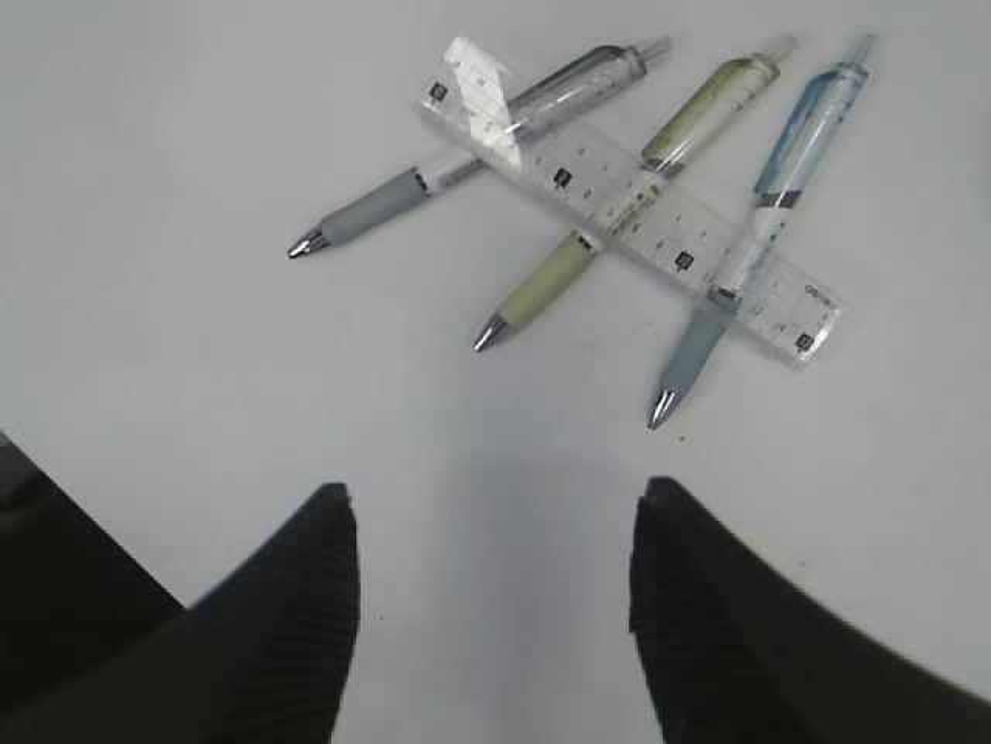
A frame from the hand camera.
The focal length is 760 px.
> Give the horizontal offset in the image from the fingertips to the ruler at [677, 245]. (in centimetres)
right by 6.7
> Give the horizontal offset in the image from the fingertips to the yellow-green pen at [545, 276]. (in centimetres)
right by 2.2
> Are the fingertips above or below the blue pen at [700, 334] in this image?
below
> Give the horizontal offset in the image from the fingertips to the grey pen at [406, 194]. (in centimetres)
left by 2.7
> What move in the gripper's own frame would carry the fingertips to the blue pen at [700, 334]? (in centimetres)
right by 7.6 / down by 3.5 / forward by 14.4
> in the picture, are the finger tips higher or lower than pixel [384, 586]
higher
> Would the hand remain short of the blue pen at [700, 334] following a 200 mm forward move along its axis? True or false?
false
